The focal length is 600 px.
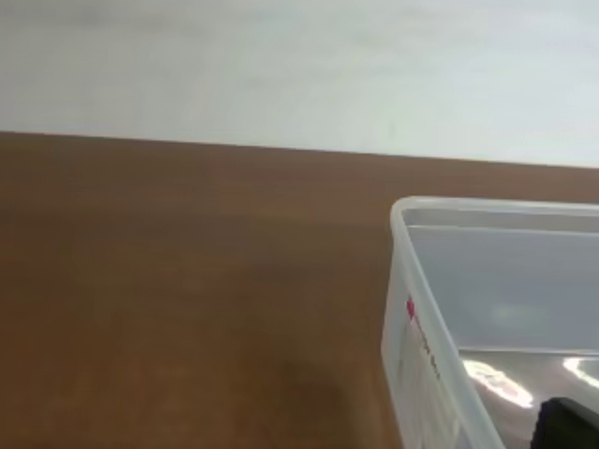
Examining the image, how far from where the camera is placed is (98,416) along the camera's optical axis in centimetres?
31.3

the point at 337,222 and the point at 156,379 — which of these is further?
the point at 337,222

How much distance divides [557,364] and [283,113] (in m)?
0.356

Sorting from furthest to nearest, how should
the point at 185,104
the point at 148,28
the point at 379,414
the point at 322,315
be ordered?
the point at 185,104 → the point at 148,28 → the point at 322,315 → the point at 379,414

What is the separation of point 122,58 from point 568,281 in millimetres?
440

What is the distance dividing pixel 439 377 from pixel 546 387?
14.7 centimetres

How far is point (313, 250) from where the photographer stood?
0.474m

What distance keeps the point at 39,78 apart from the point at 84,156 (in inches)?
3.63

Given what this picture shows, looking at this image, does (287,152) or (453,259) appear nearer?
(453,259)

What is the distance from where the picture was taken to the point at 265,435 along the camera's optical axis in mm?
318

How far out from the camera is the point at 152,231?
1.552 ft

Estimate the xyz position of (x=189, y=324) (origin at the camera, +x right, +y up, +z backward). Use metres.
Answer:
(-0.072, -0.065, -0.385)

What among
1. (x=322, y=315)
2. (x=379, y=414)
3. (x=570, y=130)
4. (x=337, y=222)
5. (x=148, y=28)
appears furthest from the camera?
(x=570, y=130)

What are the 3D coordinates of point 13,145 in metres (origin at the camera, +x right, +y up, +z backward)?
(-0.286, 0.080, -0.579)

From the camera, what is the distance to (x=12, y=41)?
56.0 centimetres

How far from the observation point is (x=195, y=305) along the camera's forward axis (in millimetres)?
400

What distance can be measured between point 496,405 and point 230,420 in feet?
0.499

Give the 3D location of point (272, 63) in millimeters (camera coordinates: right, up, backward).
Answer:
(-28, 159, -593)

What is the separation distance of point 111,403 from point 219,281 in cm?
12.8

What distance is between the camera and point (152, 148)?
0.607 meters

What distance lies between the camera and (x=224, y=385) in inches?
13.52

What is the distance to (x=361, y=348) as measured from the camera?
383 millimetres

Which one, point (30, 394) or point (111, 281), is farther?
point (111, 281)
